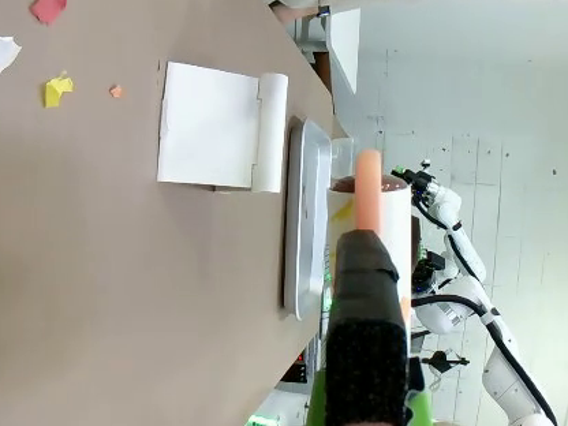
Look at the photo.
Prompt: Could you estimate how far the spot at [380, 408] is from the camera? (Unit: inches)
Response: Roughly 4.3 in.

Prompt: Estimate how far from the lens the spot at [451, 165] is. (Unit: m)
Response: Roughly 3.861 m.

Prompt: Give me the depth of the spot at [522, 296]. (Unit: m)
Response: Roughly 3.685 m.

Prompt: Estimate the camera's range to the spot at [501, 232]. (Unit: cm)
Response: Roughly 374.5 cm.

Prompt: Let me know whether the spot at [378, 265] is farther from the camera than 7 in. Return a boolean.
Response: False

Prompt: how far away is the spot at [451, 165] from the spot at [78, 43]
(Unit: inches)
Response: Roughly 152.8 in.

